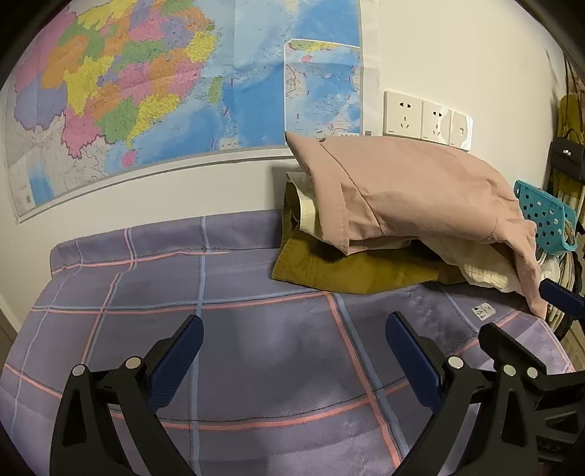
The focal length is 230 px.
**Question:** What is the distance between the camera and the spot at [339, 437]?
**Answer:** 13.1 cm

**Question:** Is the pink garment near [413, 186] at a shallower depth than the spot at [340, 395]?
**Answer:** no

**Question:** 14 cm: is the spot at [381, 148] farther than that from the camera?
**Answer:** yes

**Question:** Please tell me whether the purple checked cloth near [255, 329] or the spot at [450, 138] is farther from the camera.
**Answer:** the spot at [450, 138]

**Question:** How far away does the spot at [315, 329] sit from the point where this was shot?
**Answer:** 23.1 cm

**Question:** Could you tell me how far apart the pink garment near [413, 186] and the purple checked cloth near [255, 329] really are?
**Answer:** 24.4 cm

